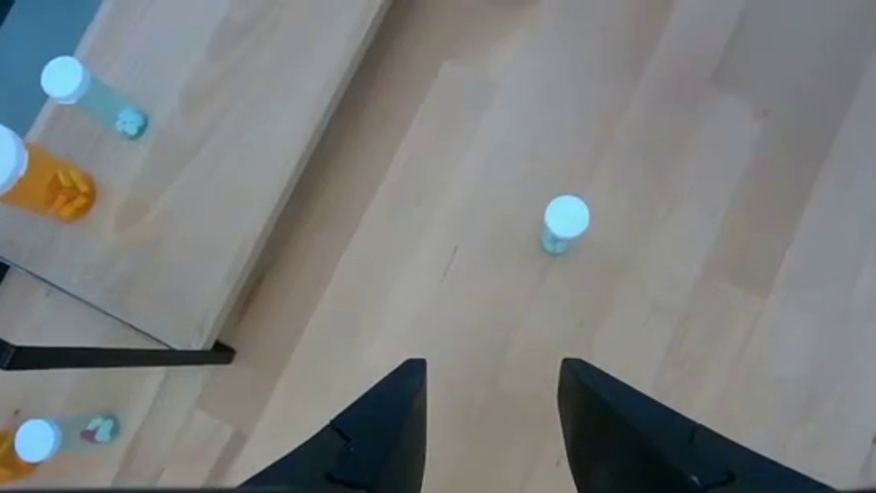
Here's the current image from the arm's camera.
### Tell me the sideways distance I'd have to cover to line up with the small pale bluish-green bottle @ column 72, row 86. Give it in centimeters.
Estimate: 23.1 centimeters left.

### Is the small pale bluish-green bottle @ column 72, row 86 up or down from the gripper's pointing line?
Move the gripper up.

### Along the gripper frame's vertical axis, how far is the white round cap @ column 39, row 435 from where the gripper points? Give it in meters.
It's 0.138 meters down in the gripper's frame.

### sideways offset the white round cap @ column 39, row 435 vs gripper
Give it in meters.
I'd say 0.266 meters left.

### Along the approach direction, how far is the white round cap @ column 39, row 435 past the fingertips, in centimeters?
18.1 centimeters from the fingertips.

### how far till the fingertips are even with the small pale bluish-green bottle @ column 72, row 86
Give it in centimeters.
23.5 centimeters.

